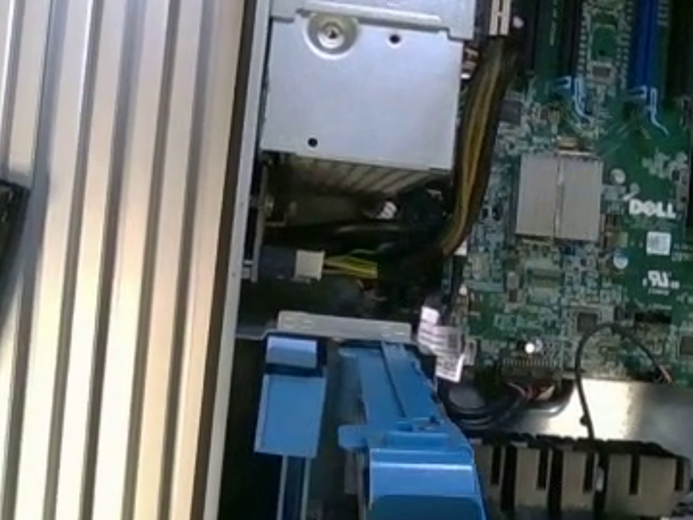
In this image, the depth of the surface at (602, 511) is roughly 324 millimeters.
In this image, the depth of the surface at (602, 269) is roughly 396 millimeters.
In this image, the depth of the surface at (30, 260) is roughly 394 millimeters.
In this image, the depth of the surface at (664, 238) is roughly 398 millimeters.
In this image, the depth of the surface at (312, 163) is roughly 255 millimeters.
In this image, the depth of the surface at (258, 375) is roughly 261 millimeters.
